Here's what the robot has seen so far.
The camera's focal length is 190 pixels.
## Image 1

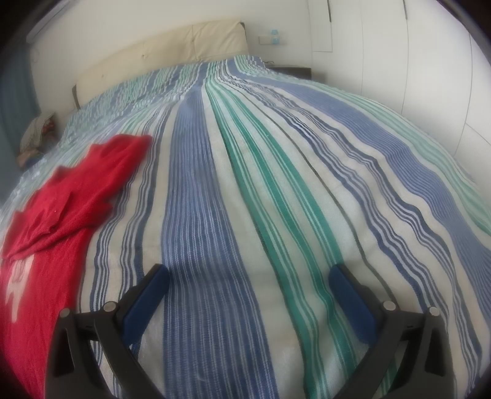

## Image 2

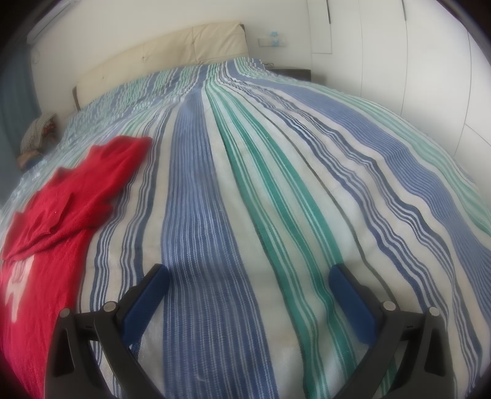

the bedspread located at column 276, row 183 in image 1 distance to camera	14 centimetres.
